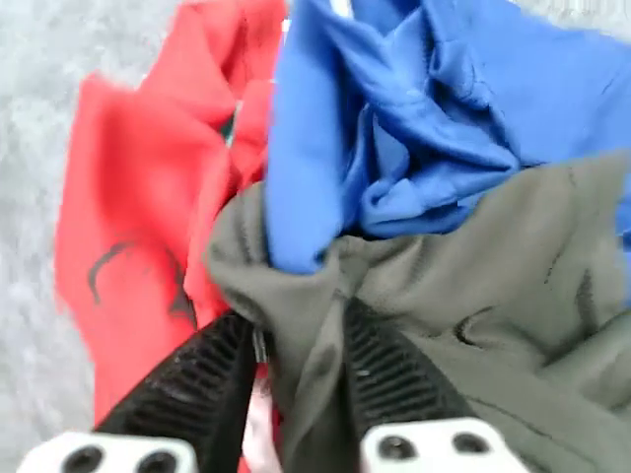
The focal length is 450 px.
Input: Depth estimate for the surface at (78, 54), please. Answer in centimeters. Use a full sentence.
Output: Looking through the camera, the surface at (78, 54) is about 17.8 centimeters away.
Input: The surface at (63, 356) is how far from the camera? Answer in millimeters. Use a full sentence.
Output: The range from the camera to the surface at (63, 356) is 180 millimeters.
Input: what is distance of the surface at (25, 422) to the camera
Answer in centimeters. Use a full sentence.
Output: The distance between the lens and the surface at (25, 422) is 18.1 centimeters.
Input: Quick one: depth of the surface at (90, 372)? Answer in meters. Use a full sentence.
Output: The surface at (90, 372) is at a depth of 0.179 meters.
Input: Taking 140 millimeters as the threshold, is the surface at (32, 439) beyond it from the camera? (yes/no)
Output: Yes
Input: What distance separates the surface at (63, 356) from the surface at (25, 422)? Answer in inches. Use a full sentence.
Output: As the crow flies, the surface at (63, 356) to the surface at (25, 422) is 1.2 inches.
